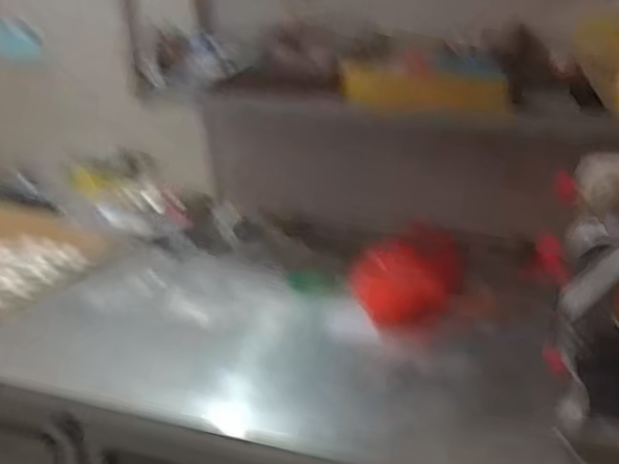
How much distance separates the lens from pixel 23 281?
1.75 meters

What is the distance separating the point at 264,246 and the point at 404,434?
0.86 meters

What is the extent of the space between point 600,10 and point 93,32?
4.331 ft

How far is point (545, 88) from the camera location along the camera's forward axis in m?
1.35

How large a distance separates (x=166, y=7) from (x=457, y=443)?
1.19m

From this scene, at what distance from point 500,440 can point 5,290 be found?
116.0cm

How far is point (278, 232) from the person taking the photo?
6.468ft

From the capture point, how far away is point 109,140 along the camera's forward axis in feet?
7.12

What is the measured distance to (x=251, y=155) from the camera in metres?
1.83

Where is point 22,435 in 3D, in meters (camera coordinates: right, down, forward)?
(-0.635, 0.464, 1.717)

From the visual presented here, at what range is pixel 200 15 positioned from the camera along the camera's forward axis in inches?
73.28

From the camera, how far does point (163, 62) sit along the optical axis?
5.576 ft

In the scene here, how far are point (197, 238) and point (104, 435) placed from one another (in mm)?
561

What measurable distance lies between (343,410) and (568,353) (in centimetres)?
48.2

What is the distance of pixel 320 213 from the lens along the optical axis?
6.083ft

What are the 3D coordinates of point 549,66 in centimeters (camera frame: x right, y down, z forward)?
(47.5, -32.7, 133.3)

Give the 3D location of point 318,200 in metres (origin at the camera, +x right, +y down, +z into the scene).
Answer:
(0.035, -0.081, 1.836)

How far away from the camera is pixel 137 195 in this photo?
208.7 cm
